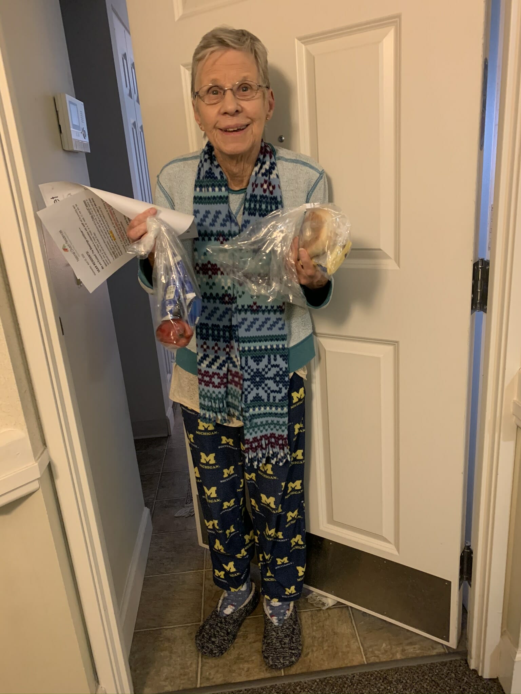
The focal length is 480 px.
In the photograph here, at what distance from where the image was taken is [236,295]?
3.55 ft

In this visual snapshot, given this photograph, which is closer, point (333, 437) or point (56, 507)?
point (56, 507)

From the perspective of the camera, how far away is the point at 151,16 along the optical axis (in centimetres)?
119

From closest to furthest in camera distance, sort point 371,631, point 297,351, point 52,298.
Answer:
point 52,298 → point 297,351 → point 371,631

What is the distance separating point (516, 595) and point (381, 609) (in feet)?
1.32

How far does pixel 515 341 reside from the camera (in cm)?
102

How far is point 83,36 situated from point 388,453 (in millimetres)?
2142

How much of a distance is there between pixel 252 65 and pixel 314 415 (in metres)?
0.86

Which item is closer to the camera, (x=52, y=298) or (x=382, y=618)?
(x=52, y=298)

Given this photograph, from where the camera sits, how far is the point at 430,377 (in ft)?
3.75

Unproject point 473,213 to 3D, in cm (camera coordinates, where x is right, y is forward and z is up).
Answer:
(44, 100, 28)

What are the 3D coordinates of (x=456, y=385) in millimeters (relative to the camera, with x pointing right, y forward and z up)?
(452, 1119, -88)

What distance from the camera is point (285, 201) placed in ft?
3.51

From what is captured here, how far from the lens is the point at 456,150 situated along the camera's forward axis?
0.98 m

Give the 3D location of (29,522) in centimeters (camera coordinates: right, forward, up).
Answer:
(-46, 96, -35)

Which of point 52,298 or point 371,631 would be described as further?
point 371,631

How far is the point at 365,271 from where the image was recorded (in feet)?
3.77

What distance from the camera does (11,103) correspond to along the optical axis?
33.2 inches

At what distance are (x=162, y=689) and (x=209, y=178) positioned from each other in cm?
131

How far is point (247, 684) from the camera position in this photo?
1.27 meters

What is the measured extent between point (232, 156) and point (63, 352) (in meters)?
0.54

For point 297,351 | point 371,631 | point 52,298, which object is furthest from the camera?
point 371,631

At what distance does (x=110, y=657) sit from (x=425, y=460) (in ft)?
2.90
